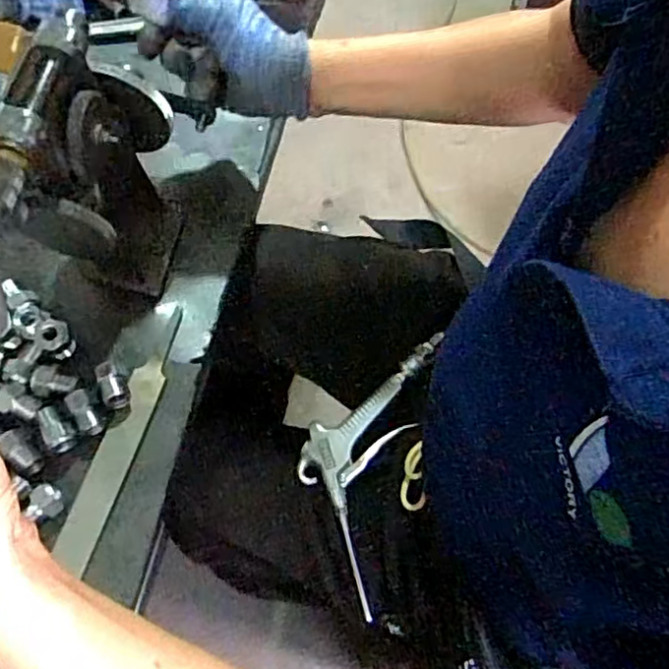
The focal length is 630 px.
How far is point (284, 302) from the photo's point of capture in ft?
1.957

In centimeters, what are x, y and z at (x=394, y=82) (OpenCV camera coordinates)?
(4.3, -18.3, 45.2)

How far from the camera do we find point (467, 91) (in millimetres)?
456

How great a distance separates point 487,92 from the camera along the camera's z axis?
45.6 cm

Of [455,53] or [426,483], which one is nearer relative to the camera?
[455,53]

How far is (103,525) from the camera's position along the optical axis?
1.365 ft

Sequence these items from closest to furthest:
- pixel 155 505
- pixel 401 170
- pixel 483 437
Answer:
1. pixel 155 505
2. pixel 483 437
3. pixel 401 170

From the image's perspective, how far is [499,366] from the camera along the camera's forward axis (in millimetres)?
543

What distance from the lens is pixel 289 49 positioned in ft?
1.432

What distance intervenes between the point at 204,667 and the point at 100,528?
6.74 inches

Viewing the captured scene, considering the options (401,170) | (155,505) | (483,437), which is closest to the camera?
(155,505)

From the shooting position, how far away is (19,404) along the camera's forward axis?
425mm

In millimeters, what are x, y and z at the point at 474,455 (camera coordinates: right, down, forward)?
(117, 101, 521)

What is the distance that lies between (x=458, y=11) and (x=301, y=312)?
4.599ft

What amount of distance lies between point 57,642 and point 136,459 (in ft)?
0.632

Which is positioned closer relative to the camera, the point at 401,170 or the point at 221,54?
the point at 221,54

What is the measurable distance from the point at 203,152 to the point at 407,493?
341 millimetres

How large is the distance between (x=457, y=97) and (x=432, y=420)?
10.42 inches

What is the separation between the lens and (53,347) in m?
0.435

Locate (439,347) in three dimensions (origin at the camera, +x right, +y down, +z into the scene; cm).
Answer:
(9.5, 1.2, 56.4)

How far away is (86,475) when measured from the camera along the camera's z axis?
42.4 cm

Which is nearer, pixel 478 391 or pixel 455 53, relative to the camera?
pixel 455 53

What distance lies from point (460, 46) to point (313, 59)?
0.344 ft
